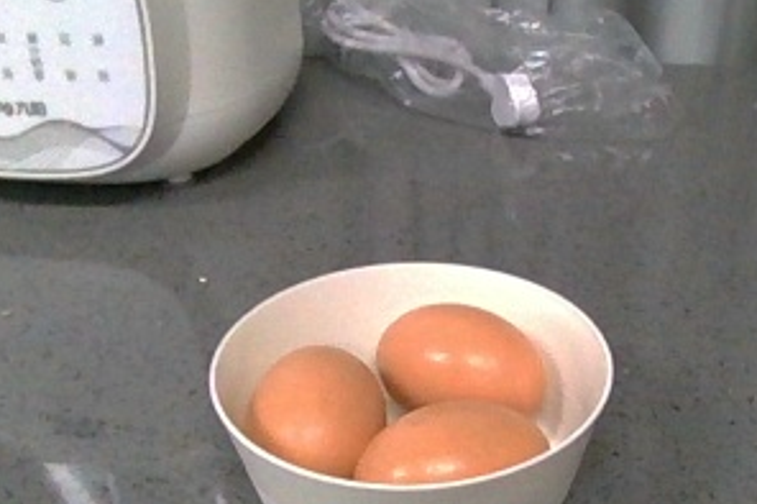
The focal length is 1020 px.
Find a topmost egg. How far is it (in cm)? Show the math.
Location: (446, 351)
Endpoints: (377, 352), (542, 362)
Size in pixels = √((542 − 377)² + (362 − 352)²) = 165 px
Actual size ≈ 5.5 cm
Distance = focal length × actual size ÷ size in pixels = 1020 × 5.5 ÷ 165 = 34.0 cm
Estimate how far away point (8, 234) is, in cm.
48.1
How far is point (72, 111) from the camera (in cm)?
46.6
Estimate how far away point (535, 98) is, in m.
0.588
